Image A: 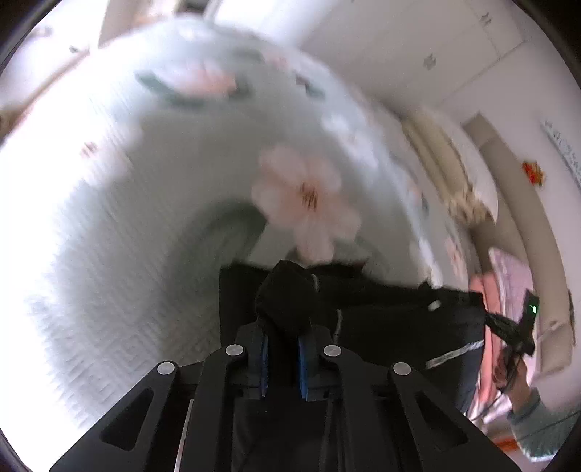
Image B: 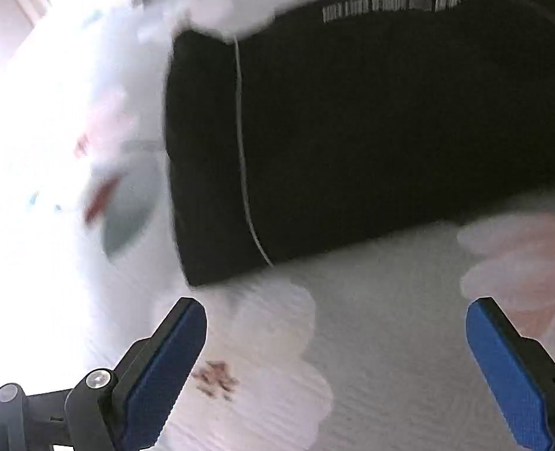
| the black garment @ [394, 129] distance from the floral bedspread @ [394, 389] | 21 centimetres |
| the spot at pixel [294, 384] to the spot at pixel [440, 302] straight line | 14 centimetres |
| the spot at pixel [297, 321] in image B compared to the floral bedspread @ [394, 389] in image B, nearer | the floral bedspread @ [394, 389] in image B |
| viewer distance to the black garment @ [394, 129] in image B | 28 centimetres |
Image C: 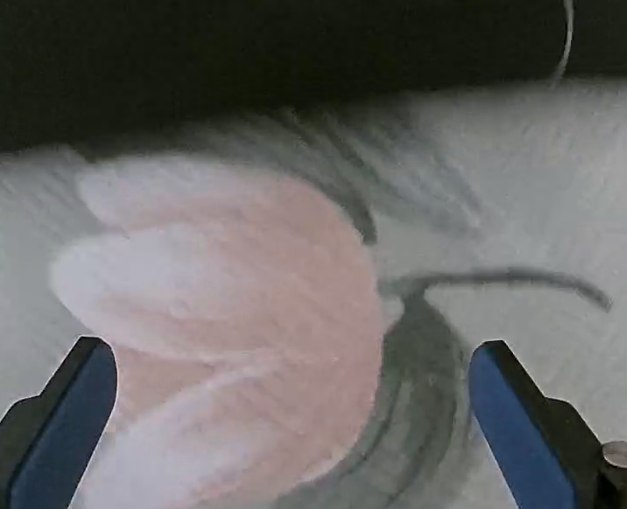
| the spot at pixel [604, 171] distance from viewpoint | 22 centimetres |
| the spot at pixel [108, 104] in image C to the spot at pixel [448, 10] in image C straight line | 14 centimetres |
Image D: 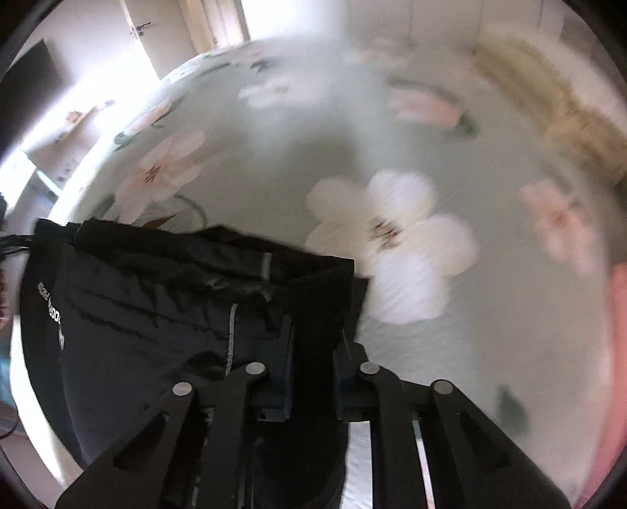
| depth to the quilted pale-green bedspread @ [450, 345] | 20 centimetres |
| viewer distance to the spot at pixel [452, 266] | 24 centimetres |
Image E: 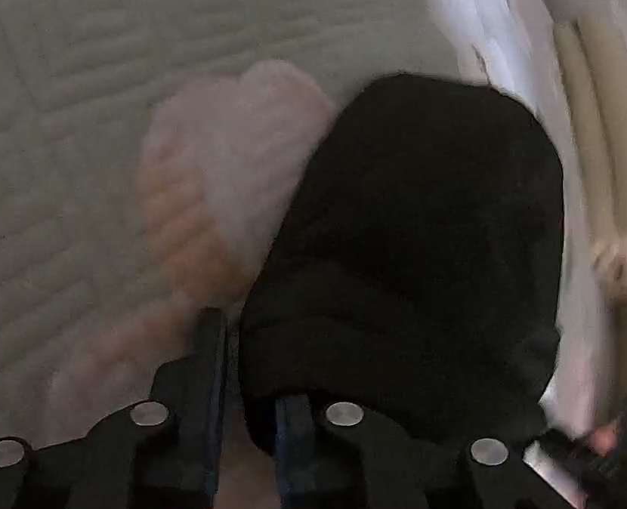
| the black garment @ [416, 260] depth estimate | 13 centimetres |
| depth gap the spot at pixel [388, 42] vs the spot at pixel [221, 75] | 9 centimetres |
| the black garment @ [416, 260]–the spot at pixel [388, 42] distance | 15 centimetres |
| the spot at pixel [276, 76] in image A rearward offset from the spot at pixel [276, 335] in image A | 38 centimetres |
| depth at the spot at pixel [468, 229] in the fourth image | 25 centimetres |
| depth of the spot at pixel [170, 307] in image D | 21 centimetres |
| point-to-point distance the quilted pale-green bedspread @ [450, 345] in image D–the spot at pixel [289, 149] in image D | 33 centimetres |
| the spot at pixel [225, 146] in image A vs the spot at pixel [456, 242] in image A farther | the spot at pixel [456, 242] in image A |
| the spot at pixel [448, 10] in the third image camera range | 18 centimetres |
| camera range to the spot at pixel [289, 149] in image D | 33 centimetres |
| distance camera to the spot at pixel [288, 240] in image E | 14 centimetres |
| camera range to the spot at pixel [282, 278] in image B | 33 centimetres |
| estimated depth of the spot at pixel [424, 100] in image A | 147 centimetres |
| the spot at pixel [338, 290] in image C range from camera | 22 centimetres |
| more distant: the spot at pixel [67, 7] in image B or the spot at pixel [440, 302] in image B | the spot at pixel [67, 7] in image B |
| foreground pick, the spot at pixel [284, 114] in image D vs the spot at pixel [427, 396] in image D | the spot at pixel [427, 396] in image D |
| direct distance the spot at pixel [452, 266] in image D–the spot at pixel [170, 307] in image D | 30 centimetres |
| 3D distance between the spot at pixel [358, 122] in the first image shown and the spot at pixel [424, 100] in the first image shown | 167 centimetres |
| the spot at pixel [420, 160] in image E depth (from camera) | 15 centimetres |
